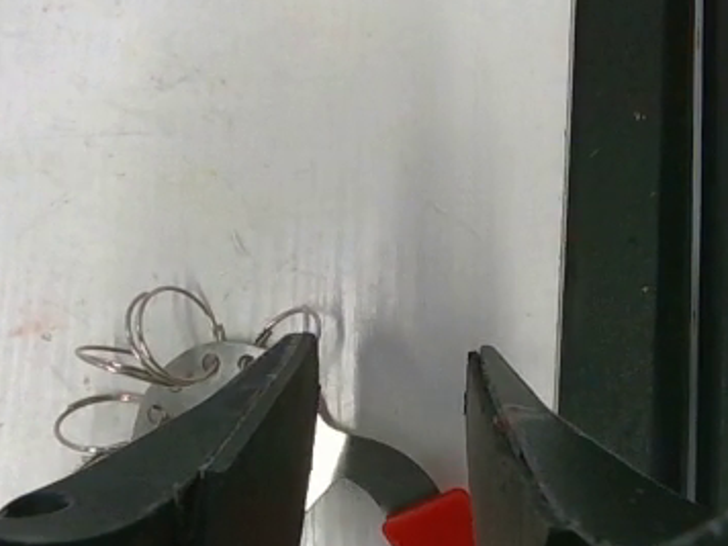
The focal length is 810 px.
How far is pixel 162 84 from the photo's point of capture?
0.197m

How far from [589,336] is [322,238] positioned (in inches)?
2.56

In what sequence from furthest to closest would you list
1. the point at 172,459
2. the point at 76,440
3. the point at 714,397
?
the point at 76,440
the point at 714,397
the point at 172,459

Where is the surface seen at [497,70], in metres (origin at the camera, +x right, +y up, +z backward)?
(0.031, 0.047, -0.184)

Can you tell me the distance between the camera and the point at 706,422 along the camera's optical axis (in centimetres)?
17.3

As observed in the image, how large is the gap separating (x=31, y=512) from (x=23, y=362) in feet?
0.442

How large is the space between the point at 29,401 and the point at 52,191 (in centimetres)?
5.1

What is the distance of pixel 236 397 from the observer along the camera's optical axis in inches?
4.43

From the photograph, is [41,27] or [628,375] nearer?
[628,375]

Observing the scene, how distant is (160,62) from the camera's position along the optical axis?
0.197 meters

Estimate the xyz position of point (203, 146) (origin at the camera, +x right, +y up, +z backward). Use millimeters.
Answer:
(-38, 30, -194)

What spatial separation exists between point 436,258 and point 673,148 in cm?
6.0

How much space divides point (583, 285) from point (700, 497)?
53mm

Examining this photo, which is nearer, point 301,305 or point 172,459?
point 172,459

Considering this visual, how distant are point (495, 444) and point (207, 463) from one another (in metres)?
0.033

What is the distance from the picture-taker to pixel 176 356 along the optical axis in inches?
7.55

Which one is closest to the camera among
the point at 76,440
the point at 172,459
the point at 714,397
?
the point at 172,459

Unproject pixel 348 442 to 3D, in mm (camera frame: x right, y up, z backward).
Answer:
(-3, -39, -184)

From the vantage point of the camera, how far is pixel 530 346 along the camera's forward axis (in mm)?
179

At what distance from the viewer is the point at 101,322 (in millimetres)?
195

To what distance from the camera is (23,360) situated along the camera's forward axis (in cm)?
19.8

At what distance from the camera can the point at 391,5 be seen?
7.44 inches
